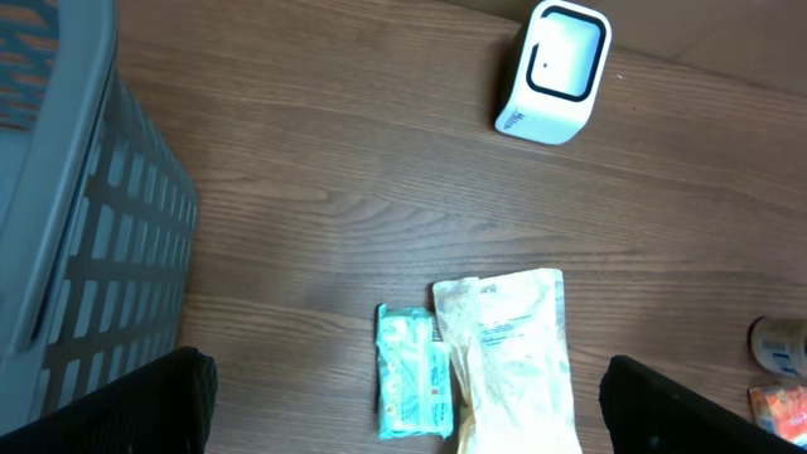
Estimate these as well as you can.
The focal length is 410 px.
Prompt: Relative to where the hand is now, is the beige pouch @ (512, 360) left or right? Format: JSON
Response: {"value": "right"}

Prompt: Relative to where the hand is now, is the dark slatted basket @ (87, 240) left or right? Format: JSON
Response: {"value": "left"}

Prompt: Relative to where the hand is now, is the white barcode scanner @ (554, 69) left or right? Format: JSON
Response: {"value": "right"}

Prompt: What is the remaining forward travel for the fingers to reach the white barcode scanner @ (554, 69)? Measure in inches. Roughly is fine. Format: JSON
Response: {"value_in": 15}

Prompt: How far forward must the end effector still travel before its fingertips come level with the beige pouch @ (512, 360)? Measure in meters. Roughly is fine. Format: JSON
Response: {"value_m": 0.24}

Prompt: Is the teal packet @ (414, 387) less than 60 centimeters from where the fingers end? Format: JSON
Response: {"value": true}

